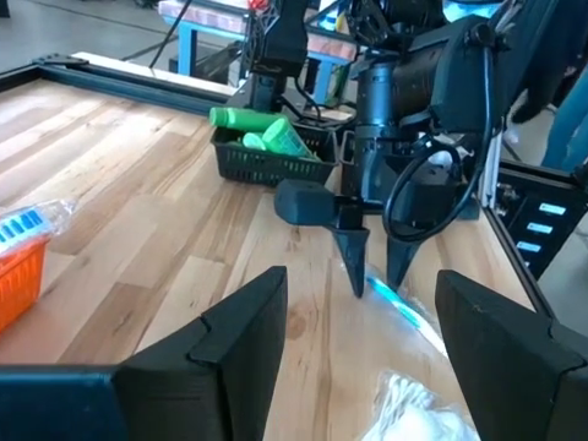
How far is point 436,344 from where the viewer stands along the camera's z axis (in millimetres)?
337

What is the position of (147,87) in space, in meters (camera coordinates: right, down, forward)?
(-0.247, -0.226, 0.695)

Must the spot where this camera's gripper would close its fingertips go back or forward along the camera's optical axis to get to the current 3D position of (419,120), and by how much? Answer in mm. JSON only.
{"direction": "forward", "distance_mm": 190}

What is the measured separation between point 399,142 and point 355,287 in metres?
0.139

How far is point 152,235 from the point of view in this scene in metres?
0.402

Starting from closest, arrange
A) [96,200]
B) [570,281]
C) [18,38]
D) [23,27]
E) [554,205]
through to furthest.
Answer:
[96,200], [554,205], [570,281], [18,38], [23,27]

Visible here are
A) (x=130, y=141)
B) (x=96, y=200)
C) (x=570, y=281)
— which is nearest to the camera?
(x=96, y=200)

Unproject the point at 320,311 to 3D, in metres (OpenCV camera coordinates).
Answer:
(0.024, 0.081, 0.353)

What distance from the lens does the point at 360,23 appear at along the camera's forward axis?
324 mm

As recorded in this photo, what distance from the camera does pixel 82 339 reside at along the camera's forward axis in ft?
0.965

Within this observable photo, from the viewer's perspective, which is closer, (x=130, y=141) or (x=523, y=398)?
(x=523, y=398)

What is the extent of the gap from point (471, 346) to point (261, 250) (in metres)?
0.337

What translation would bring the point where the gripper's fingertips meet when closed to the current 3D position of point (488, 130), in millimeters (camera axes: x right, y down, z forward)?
(120, -85, 166)

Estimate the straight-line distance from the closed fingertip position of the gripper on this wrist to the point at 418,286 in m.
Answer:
0.320

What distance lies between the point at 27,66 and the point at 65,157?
0.937ft

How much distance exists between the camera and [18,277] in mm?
280

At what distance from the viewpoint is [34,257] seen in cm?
28.8

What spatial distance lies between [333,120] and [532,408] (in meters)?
0.694

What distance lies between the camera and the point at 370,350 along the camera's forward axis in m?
0.324

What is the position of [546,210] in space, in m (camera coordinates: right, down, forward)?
(0.455, -0.019, 0.674)

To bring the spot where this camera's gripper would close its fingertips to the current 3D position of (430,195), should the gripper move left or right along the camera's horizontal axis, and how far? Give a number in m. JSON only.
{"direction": "right", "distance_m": 0.086}

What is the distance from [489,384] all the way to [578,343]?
2.0 centimetres

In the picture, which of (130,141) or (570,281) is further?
(570,281)

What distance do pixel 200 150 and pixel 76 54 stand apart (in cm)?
40.3

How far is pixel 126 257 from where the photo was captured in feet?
1.214

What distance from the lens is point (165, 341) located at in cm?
6.7

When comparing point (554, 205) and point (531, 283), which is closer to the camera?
point (531, 283)
